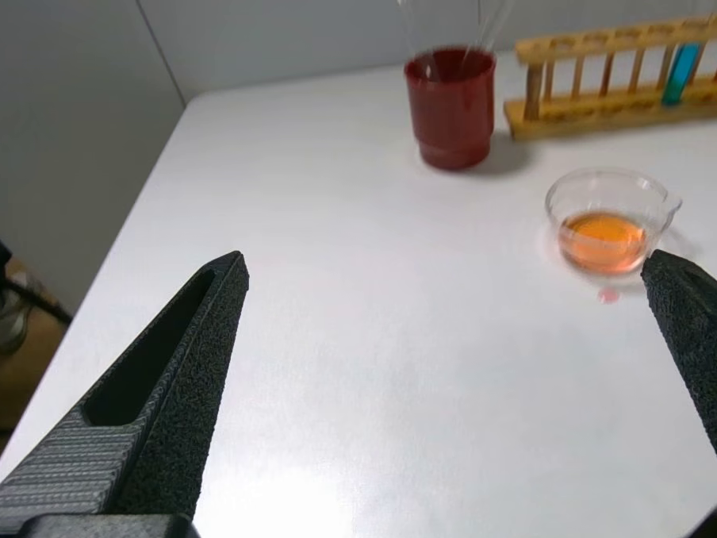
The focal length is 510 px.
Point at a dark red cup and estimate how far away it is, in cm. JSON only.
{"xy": [443, 97], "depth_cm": 43.0}
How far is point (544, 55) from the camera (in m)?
0.447
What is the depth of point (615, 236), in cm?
39.5
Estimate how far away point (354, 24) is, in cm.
62.8
